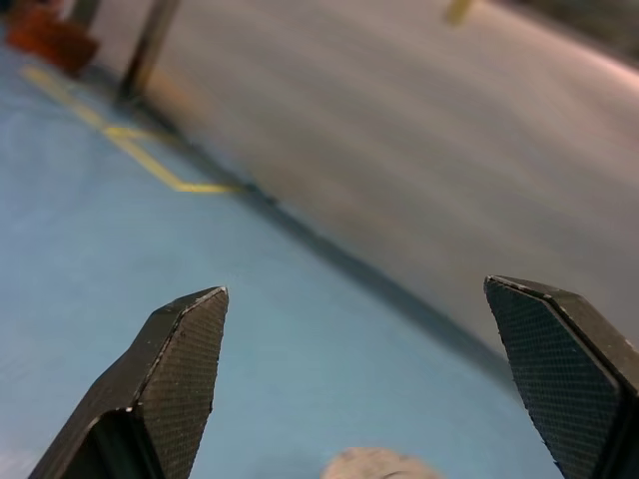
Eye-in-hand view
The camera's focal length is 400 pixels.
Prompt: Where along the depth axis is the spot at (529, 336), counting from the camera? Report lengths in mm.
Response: 84

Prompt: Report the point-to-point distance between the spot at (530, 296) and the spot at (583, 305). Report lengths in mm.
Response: 10

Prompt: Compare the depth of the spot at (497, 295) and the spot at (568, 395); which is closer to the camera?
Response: spot at (568, 395)

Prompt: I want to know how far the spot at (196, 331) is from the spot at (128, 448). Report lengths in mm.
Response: 27

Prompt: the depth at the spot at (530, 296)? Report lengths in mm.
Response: 83

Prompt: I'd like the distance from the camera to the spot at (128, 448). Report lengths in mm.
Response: 62

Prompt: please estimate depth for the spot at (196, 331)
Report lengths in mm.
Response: 84

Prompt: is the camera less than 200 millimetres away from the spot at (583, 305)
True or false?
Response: true

